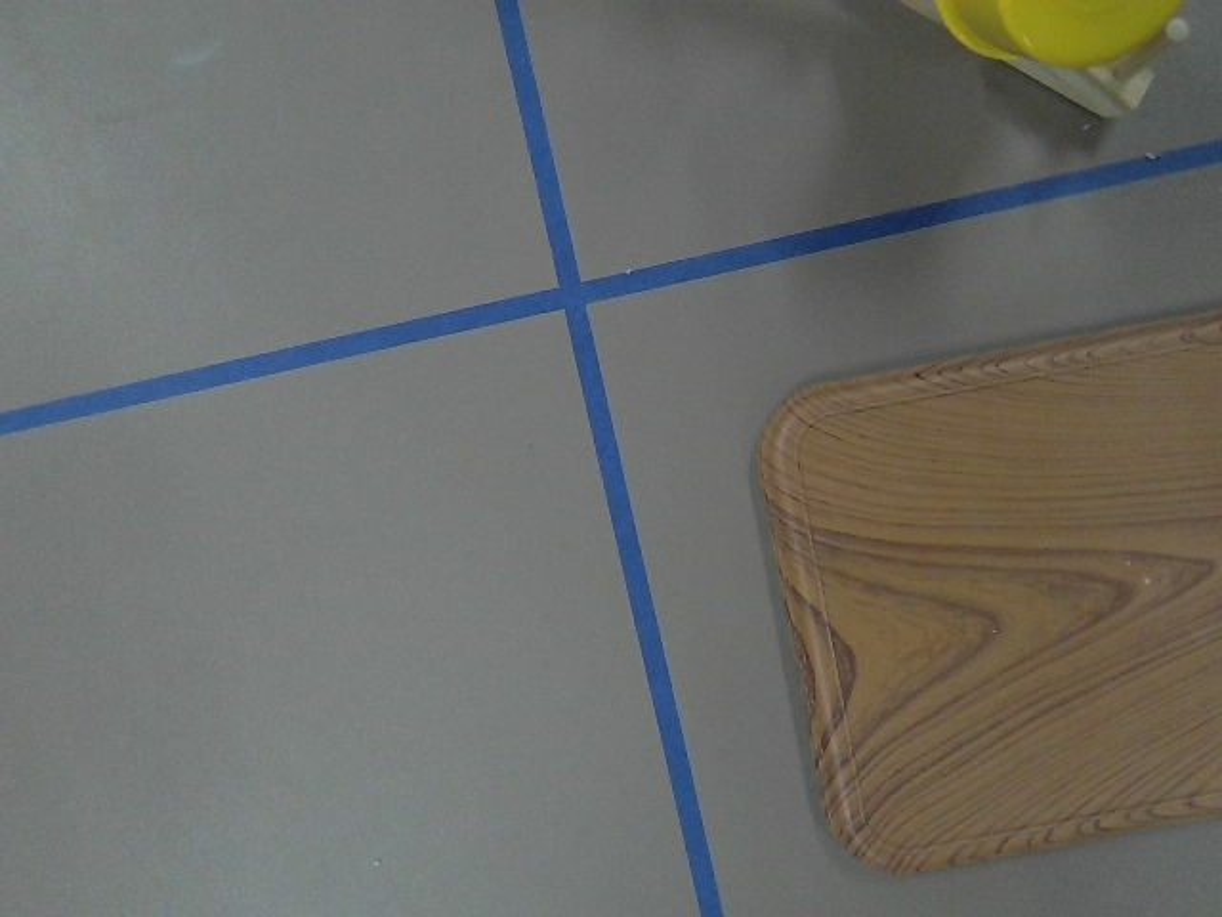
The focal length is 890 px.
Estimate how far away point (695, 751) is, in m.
0.397
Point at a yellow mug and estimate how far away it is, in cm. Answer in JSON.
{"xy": [1066, 33], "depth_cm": 30.1}
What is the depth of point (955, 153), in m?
0.394
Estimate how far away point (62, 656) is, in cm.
40.0
